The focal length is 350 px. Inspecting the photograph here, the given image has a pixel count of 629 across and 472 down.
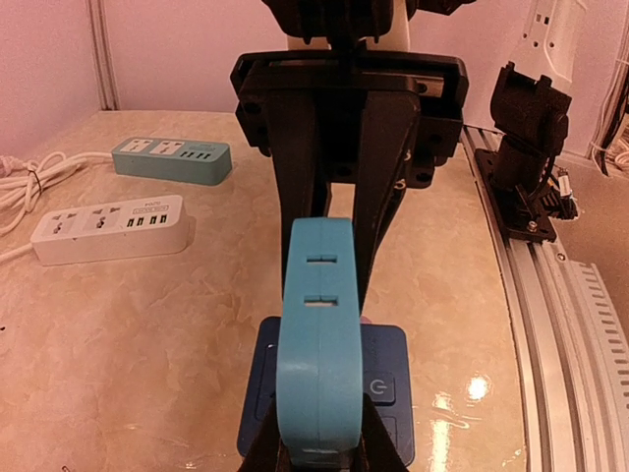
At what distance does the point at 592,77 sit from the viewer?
0.426m

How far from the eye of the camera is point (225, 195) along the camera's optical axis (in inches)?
14.27

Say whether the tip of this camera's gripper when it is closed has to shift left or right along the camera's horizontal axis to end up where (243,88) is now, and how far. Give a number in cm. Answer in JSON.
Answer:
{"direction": "left", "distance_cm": 3.0}

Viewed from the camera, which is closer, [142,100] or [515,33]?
[515,33]

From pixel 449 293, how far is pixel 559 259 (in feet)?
0.482

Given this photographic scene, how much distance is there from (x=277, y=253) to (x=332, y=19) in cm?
22.8

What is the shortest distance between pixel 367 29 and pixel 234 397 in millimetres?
203

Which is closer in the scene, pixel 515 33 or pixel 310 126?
pixel 310 126

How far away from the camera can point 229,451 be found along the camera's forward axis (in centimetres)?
16.8

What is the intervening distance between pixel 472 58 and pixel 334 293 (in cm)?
56.5

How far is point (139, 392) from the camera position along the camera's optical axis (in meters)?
0.189

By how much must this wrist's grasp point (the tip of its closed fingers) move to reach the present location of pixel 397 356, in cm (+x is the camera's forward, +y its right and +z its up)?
(3.0, 3.0, 0.5)

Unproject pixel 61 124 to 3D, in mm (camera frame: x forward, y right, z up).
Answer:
(540, -509, 224)

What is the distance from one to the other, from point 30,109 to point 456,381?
2.422 ft

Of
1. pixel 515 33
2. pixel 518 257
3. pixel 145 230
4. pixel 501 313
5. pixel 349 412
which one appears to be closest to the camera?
pixel 349 412

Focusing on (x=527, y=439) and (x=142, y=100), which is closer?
(x=527, y=439)

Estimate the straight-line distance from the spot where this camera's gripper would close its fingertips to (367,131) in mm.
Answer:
90

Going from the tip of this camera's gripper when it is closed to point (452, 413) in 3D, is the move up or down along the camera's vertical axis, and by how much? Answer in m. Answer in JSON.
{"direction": "down", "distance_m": 0.061}

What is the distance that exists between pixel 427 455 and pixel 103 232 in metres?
0.298

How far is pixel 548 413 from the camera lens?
0.180 m

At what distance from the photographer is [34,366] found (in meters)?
0.188

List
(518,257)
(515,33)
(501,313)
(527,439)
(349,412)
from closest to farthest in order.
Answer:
(349,412) < (527,439) < (501,313) < (518,257) < (515,33)

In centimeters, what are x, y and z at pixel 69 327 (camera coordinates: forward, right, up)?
(22.0, -19.5, -7.2)

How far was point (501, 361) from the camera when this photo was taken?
0.709 ft

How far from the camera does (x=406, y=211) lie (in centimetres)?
35.2

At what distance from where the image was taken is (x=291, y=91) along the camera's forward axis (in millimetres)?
122

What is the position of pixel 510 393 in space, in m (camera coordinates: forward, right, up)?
(0.196, 0.134, -0.108)
